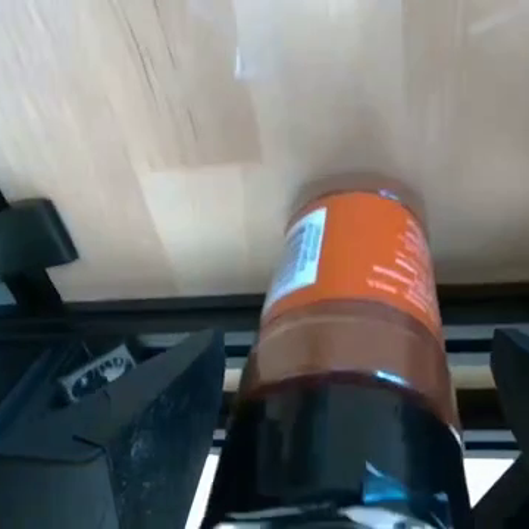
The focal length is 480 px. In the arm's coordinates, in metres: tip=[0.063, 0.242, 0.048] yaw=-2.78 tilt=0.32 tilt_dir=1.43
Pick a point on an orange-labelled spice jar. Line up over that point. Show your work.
Orange-labelled spice jar: pixel (343, 331)
Going straight down, the gripper lands at: (377, 221)
Offset right in the image ≈ -0.003 m
Offset up in the image ≈ 0.011 m, ignoring height (the point only appears below the landing spot because of the viewpoint)
Image right, in the arm's axes = (cos(yaw), sin(yaw)) = (cos(-2.78), sin(-2.78)) = (-0.935, -0.354)
Image up, in the arm's axes = (-sin(yaw), cos(yaw)) = (0.354, -0.935)
Move = offset right × image right + offset up × image up = -0.003 × (-0.935, -0.354) + 0.011 × (0.354, -0.935) = (0.007, -0.009) m
New position = tip + move = (0.063, 0.242) + (0.007, -0.009) = (0.070, 0.233) m
Distance to move = √(0.007² + (-0.009)²) = 0.011 m
Already lined up (within 0.02 m)? 0.011 < 0.02, so yes
